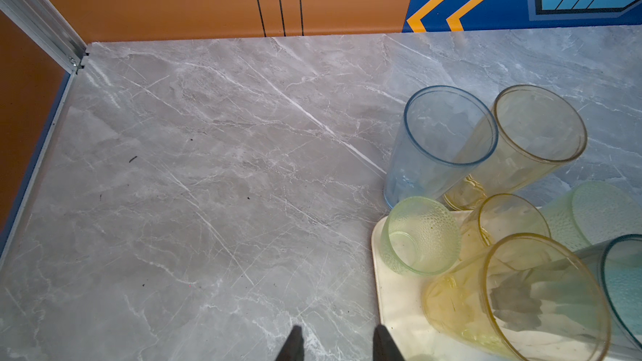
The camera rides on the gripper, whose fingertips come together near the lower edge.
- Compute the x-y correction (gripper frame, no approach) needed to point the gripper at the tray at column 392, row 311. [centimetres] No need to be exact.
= 6 right; 15 down
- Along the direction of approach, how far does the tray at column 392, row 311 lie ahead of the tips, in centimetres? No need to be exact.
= 14
